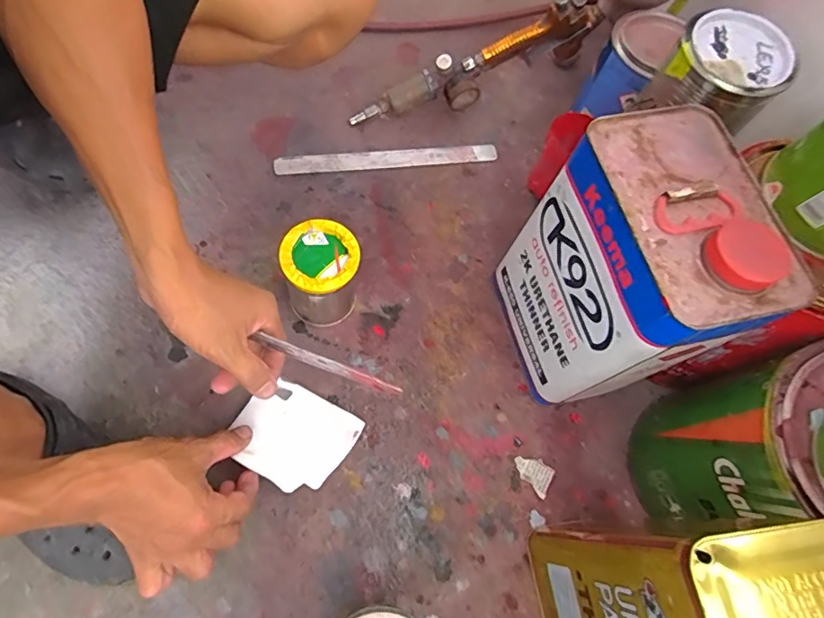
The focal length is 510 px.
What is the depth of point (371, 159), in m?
0.652
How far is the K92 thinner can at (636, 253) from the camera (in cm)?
45.5
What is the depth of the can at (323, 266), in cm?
53.3
